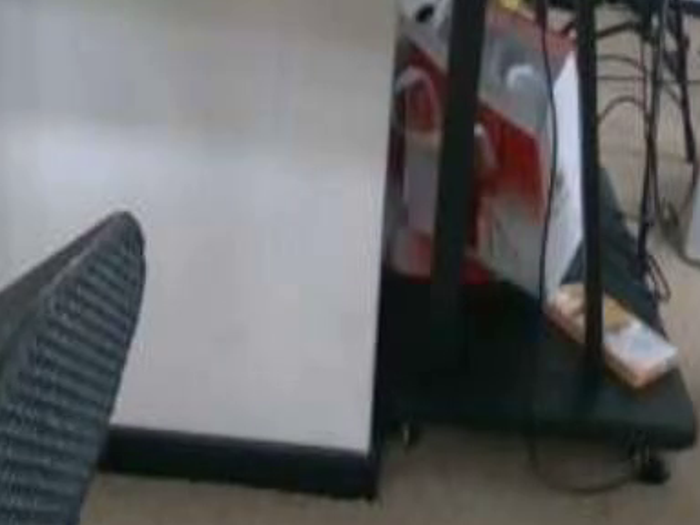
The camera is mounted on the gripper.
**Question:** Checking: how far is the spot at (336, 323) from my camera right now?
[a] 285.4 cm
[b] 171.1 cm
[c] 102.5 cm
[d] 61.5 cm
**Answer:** c

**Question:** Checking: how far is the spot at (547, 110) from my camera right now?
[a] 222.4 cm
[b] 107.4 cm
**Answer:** b

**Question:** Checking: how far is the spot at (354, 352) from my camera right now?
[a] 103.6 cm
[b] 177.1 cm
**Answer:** a

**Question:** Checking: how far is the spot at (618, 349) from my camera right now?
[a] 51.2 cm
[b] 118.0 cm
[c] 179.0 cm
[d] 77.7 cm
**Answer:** b

